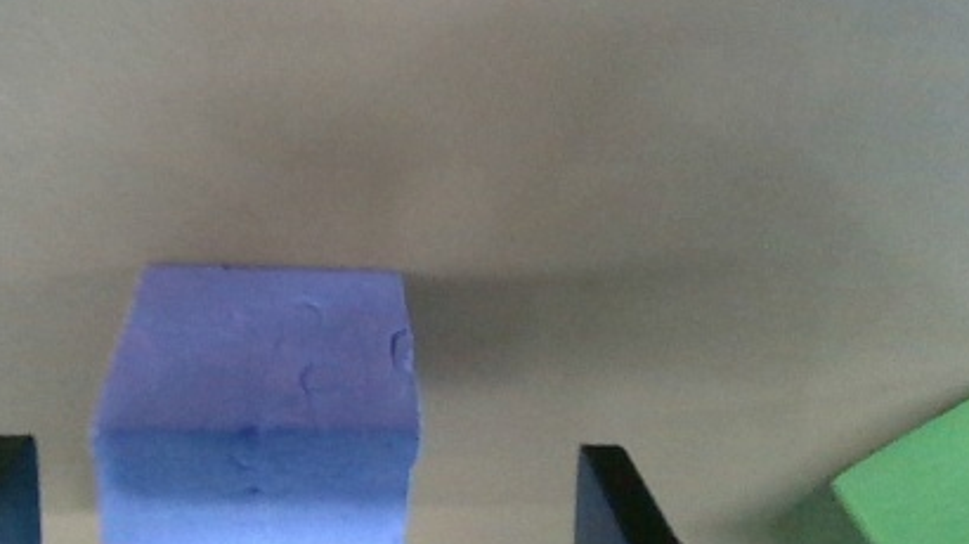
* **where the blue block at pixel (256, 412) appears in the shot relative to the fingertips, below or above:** above
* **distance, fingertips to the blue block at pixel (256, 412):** 2 cm
